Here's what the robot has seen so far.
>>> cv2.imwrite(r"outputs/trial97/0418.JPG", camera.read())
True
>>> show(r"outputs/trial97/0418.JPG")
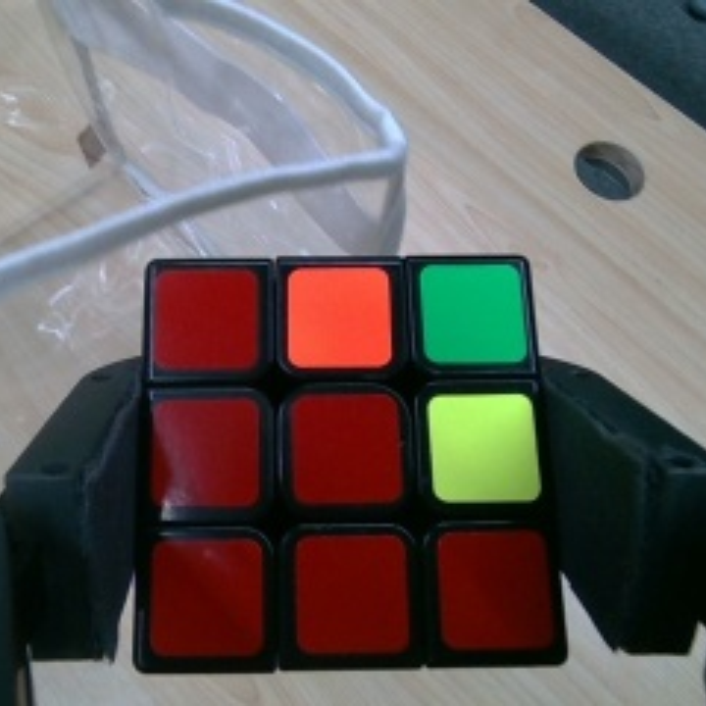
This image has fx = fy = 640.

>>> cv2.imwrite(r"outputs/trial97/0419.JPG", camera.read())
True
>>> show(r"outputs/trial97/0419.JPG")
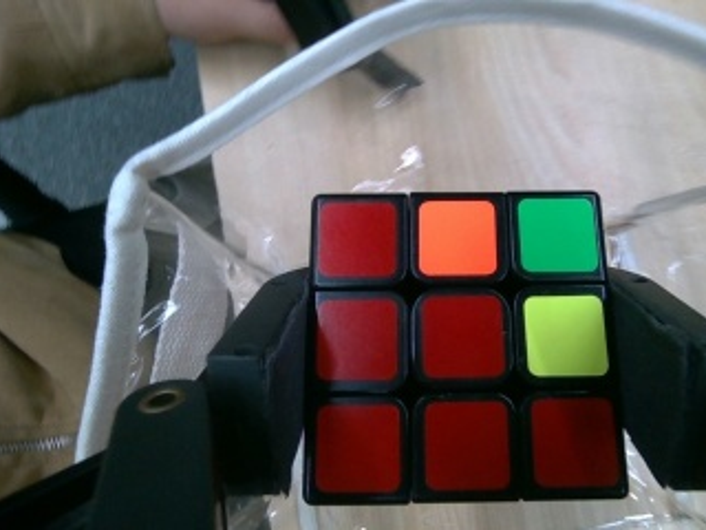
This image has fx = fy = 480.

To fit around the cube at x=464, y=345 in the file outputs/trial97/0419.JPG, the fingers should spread 2.2 inches.
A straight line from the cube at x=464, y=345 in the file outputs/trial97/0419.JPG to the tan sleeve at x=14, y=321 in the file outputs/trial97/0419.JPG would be 13.2 inches long.
